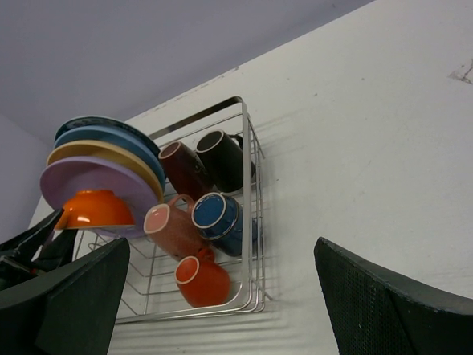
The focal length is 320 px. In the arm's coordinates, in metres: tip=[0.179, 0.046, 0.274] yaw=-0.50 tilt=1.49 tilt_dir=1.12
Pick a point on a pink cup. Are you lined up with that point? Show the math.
Pink cup: pixel (170, 228)
Where the gripper would land, going straight down: (352, 334)
Error right in the picture ~ -0.174 m
Error up in the picture ~ 0.129 m
Picture right, in the arm's axes = (cos(yaw), sin(yaw)) = (cos(-0.50), sin(-0.50)) = (0.878, -0.479)
Picture up, in the arm's axes = (-sin(yaw), cos(yaw)) = (0.479, 0.878)
Move = error right * picture right + error up * picture up = -0.174 * (0.878, -0.479) + 0.129 * (0.479, 0.878) = (-0.091, 0.197) m
Goal = tip + move = (0.179, 0.046) + (-0.091, 0.197) = (0.088, 0.243) m
Distance to move = sqrt((-0.091)**2 + 0.197**2) = 0.217 m
Lined up (within 0.02 m)? 0.217 >= 0.02, so no
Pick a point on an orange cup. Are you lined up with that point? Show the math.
Orange cup: pixel (202, 281)
Where the gripper would land, going straight down: (352, 334)
Error right in the picture ~ -0.146 m
Error up in the picture ~ 0.064 m
Picture right, in the arm's axes = (cos(yaw), sin(yaw)) = (cos(-0.50), sin(-0.50)) = (0.878, -0.479)
Picture up, in the arm's axes = (-sin(yaw), cos(yaw)) = (0.479, 0.878)
Move = error right * picture right + error up * picture up = -0.146 * (0.878, -0.479) + 0.064 * (0.479, 0.878) = (-0.098, 0.126) m
Goal = tip + move = (0.179, 0.046) + (-0.098, 0.126) = (0.081, 0.172) m
Distance to move = sqrt((-0.098)**2 + 0.126**2) = 0.160 m
Lined up (within 0.02 m)? 0.160 >= 0.02, so no
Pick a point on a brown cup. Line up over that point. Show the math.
Brown cup: pixel (186, 173)
Where the gripper would land, going straight down: (352, 334)
Error right in the picture ~ -0.176 m
Error up in the picture ~ 0.238 m
Picture right, in the arm's axes = (cos(yaw), sin(yaw)) = (cos(-0.50), sin(-0.50)) = (0.878, -0.479)
Picture up, in the arm's axes = (-sin(yaw), cos(yaw)) = (0.479, 0.878)
Move = error right * picture right + error up * picture up = -0.176 * (0.878, -0.479) + 0.238 * (0.479, 0.878) = (-0.041, 0.293) m
Goal = tip + move = (0.179, 0.046) + (-0.041, 0.293) = (0.138, 0.339) m
Distance to move = sqrt((-0.041)**2 + 0.293**2) = 0.296 m
Lined up before the move (within 0.02 m)? 0.296 >= 0.02, so no
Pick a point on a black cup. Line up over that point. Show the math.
Black cup: pixel (220, 154)
Where the gripper would land, going straight down: (352, 334)
Error right in the picture ~ -0.106 m
Error up in the picture ~ 0.233 m
Picture right, in the arm's axes = (cos(yaw), sin(yaw)) = (cos(-0.50), sin(-0.50)) = (0.878, -0.479)
Picture up, in the arm's axes = (-sin(yaw), cos(yaw)) = (0.479, 0.878)
Move = error right * picture right + error up * picture up = -0.106 * (0.878, -0.479) + 0.233 * (0.479, 0.878) = (0.019, 0.255) m
Goal = tip + move = (0.179, 0.046) + (0.019, 0.255) = (0.198, 0.301) m
Distance to move = sqrt(0.019**2 + 0.255**2) = 0.256 m
Lined up before the move (within 0.02 m)? 0.256 >= 0.02, so no
